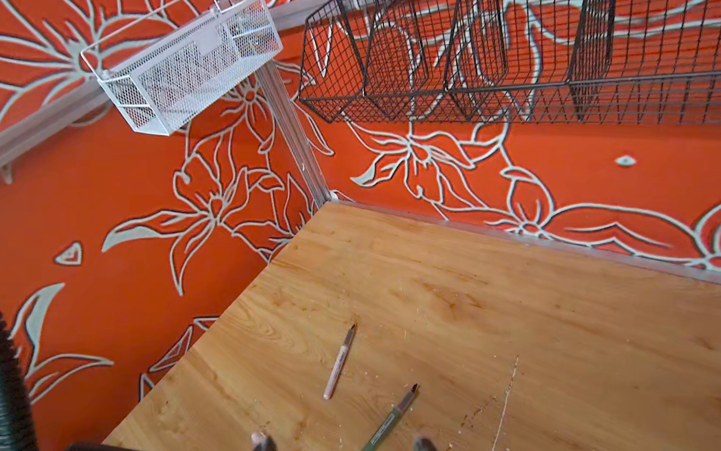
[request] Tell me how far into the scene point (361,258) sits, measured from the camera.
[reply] Approximately 28.6 inches.
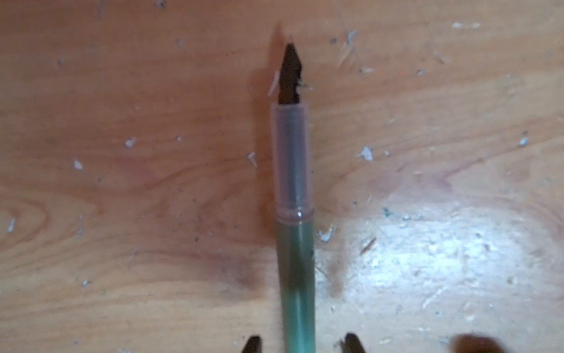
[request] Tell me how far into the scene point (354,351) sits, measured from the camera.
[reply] Approximately 3.3 inches.
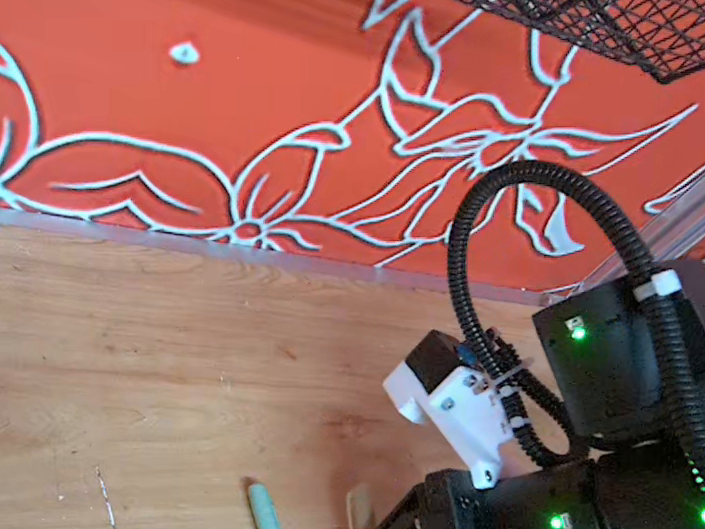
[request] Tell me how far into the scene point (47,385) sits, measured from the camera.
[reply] Approximately 15.3 inches.
